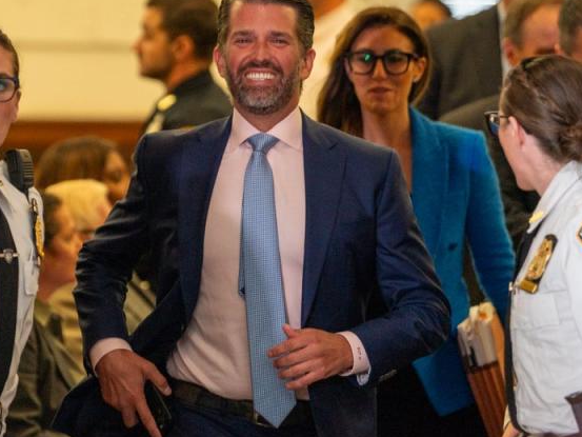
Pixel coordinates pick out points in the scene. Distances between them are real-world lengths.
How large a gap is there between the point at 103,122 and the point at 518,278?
9.30m

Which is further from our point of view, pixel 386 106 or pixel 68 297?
pixel 68 297

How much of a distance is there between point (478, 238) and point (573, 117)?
6.23ft

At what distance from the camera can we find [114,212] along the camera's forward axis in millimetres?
7378

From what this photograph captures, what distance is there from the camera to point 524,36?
34.2 feet

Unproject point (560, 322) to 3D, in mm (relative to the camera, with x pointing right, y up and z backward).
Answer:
(543, -210, -6566)

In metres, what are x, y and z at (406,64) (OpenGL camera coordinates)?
(0.31, 0.41, -8.71)

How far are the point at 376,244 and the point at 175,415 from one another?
1.88 ft

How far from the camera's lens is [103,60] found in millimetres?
16029

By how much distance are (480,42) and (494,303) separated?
8.08 feet

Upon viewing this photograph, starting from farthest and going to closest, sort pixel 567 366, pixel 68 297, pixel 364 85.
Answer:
pixel 68 297, pixel 364 85, pixel 567 366

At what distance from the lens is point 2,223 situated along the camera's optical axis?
22.0 feet

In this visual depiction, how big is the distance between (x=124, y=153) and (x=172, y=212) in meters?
8.85

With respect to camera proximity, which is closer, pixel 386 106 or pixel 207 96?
pixel 386 106

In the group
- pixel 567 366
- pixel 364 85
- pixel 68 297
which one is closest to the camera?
pixel 567 366

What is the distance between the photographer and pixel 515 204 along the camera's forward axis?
384 inches

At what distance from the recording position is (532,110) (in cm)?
693

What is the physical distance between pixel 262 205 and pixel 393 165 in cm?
35

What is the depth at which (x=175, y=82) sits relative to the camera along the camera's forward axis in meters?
12.1

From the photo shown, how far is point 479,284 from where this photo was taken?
9383mm

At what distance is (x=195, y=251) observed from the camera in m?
6.95

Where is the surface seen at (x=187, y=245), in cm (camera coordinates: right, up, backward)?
(-22, -6, -696)

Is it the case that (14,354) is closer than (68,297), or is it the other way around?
(14,354)
